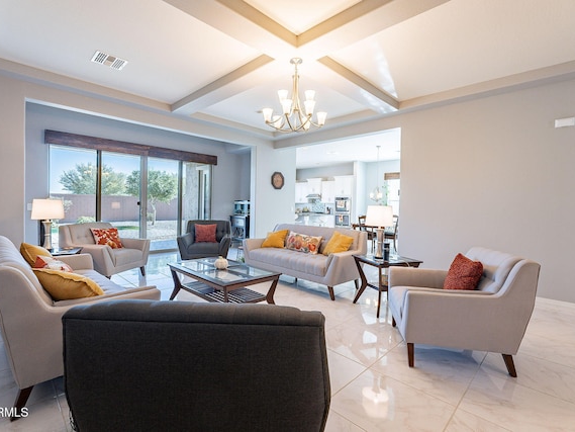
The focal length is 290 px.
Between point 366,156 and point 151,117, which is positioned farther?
point 366,156

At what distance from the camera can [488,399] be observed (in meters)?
1.88

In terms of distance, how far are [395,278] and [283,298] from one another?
1.47m

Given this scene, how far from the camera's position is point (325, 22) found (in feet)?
8.48

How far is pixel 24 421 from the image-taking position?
1.54 m

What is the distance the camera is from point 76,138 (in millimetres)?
5221

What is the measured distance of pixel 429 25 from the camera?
8.67ft

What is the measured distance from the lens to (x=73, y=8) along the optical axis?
7.94 feet

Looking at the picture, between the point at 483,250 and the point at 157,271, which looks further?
the point at 157,271

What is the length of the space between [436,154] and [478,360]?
122 inches

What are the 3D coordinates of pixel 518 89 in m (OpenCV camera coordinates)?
(2.93, -1.60, 3.81)

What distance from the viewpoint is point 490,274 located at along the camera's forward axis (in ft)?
7.68

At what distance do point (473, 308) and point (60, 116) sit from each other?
21.6 ft

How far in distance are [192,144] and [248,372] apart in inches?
270

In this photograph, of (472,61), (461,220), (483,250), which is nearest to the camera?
(483,250)

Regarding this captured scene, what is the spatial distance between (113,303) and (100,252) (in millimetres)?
3385

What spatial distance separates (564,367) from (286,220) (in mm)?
5830

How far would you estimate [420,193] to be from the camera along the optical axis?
185 inches

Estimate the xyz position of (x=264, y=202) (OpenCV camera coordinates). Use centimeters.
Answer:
(-56, -31, 696)

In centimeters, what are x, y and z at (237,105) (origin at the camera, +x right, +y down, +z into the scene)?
(-84, -186, 492)

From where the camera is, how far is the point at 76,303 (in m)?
1.80

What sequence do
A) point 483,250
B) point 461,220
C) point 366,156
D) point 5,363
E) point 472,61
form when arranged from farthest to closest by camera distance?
point 366,156
point 461,220
point 472,61
point 483,250
point 5,363
